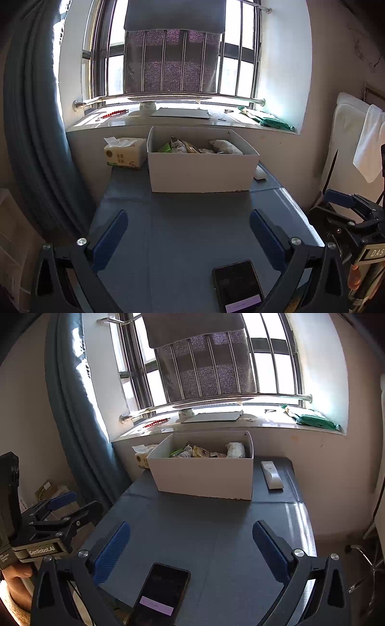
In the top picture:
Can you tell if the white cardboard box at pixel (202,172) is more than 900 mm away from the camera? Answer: no
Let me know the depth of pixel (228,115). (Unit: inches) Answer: 29.3
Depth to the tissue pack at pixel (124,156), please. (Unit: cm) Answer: 45.0
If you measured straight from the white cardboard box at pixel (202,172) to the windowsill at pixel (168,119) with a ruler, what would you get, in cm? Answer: 33.6
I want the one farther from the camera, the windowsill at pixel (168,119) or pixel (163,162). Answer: windowsill at pixel (168,119)
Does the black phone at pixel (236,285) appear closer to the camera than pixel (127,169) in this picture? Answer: yes
